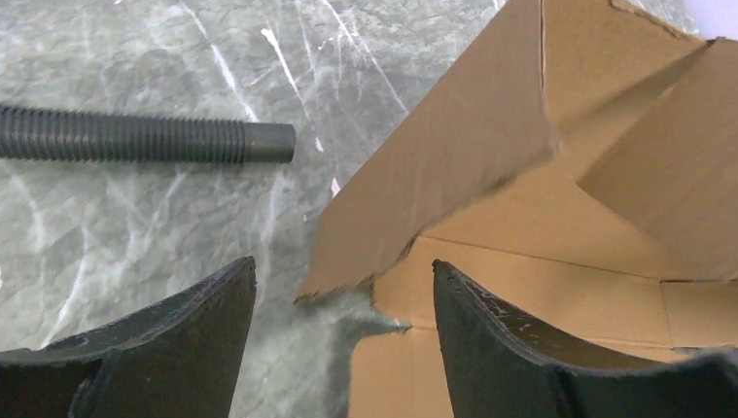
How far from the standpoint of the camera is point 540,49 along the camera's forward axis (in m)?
0.110

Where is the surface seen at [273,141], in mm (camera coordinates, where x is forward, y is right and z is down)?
(237, -54, -38)

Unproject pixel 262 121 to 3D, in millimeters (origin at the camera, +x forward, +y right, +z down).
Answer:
(260, -66, -54)

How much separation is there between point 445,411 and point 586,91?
196 mm

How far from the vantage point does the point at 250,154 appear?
235 mm

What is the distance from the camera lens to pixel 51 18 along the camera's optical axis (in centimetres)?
22.5

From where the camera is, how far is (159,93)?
23.8cm

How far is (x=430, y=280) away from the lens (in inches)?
10.87

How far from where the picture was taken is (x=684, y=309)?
36.3 cm

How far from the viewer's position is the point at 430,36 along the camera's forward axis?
1.137 feet

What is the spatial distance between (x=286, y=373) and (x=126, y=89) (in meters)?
0.180

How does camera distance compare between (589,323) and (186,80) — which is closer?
(186,80)

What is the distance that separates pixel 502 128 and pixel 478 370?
0.063 meters

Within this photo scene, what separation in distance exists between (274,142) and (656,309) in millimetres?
340

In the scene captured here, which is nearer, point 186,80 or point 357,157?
point 186,80

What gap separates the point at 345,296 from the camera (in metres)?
0.249

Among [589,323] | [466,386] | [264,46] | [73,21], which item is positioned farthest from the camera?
[589,323]

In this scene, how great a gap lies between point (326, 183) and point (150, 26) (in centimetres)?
14.0

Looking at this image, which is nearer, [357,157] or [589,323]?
[357,157]

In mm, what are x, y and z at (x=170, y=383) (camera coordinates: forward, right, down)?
(80, -39, 34)

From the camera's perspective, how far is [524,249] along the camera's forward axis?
299 mm

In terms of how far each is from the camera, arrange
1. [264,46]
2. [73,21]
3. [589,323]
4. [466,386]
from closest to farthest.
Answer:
[466,386], [73,21], [264,46], [589,323]

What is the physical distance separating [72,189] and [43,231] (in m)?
0.024
